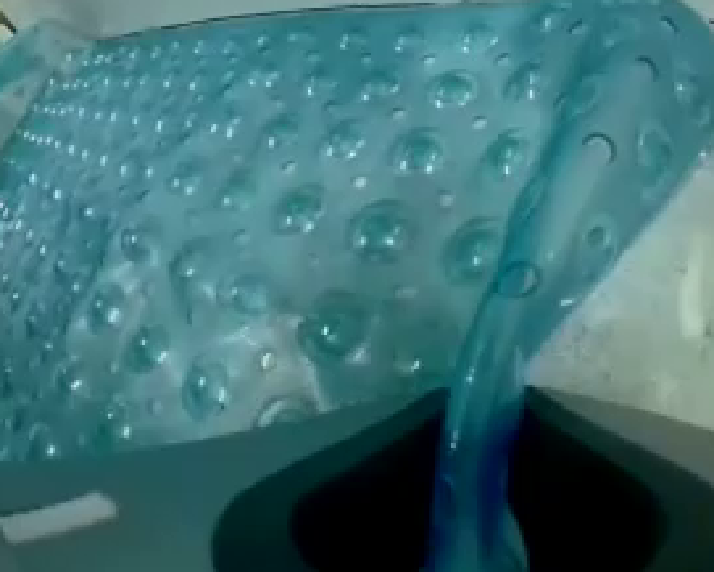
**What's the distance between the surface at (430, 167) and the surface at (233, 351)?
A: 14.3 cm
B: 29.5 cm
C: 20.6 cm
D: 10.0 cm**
D

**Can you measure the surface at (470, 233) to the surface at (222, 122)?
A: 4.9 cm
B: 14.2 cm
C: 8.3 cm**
B

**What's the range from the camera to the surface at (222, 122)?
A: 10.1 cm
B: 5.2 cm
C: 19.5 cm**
C

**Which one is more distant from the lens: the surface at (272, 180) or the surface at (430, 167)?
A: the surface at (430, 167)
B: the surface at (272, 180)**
B

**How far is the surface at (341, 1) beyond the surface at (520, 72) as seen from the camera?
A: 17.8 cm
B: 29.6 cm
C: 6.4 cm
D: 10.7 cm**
D

